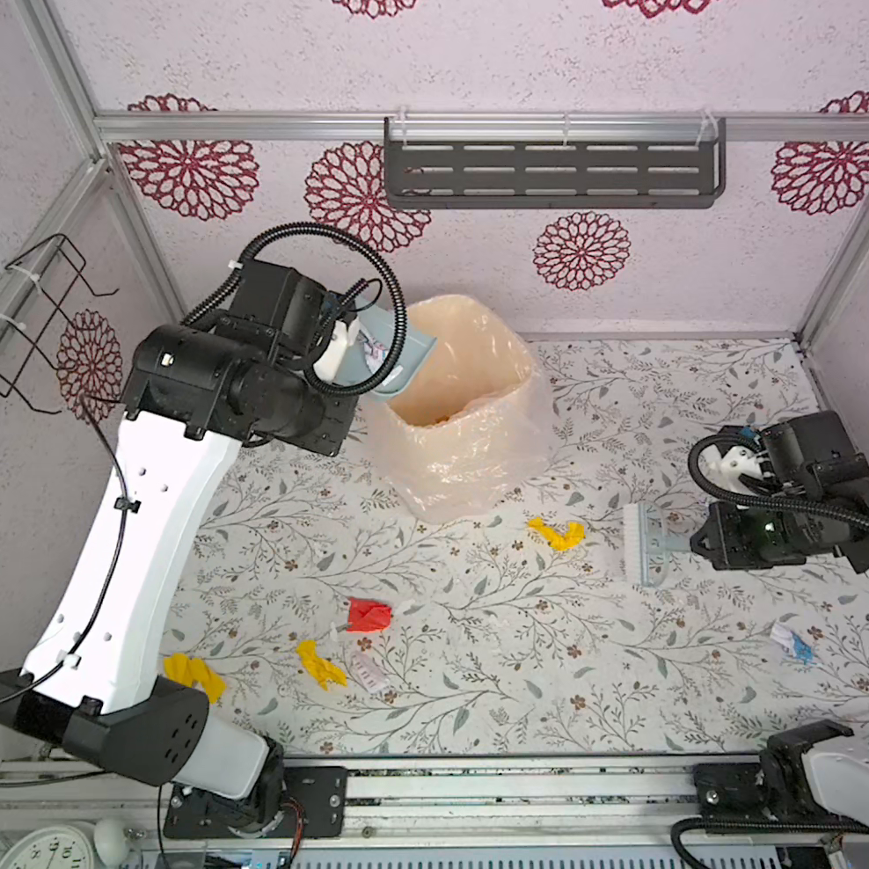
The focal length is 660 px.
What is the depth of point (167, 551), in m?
0.419
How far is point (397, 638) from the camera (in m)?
0.879
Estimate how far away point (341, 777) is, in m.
0.769
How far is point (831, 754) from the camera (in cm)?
63.5
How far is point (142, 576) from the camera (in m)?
0.403
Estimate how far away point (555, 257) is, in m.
1.153
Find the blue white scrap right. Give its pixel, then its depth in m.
(787, 638), 0.873 m
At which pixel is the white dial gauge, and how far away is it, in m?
(59, 846), 0.694 m
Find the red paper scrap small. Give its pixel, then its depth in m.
(361, 615), 0.891 m
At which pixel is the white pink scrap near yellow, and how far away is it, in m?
(368, 669), 0.852 m
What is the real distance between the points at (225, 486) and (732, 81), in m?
0.957
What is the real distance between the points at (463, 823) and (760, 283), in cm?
99.4
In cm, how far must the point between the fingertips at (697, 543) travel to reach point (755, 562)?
10.4
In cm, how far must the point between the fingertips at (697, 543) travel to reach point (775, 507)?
14.7
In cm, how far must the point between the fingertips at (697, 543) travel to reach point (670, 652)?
21.5
